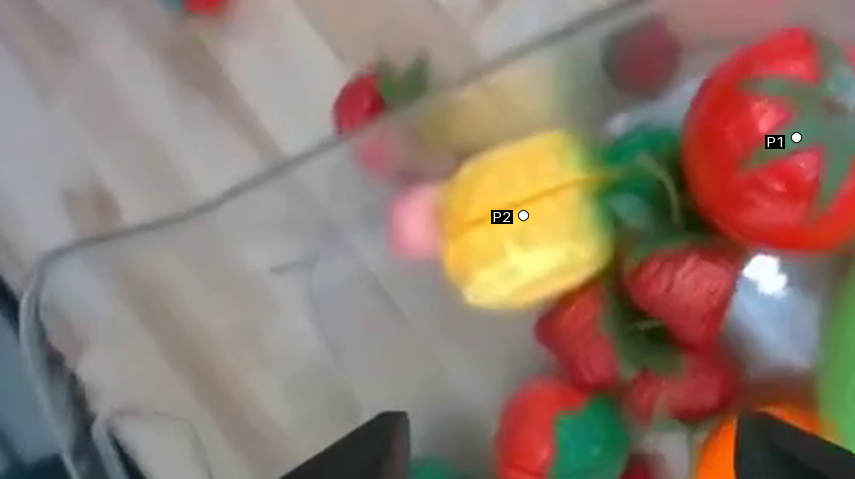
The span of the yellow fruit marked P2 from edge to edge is 56 mm.
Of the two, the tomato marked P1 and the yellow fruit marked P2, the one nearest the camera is the tomato.
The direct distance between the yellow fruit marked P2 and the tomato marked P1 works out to 74 mm.
